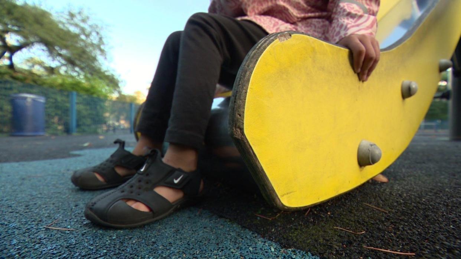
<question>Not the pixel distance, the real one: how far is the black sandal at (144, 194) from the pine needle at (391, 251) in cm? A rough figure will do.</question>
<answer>31 centimetres.</answer>
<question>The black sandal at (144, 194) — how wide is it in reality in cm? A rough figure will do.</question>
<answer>7 centimetres.</answer>
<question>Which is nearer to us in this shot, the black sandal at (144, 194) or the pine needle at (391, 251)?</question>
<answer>The pine needle.</answer>
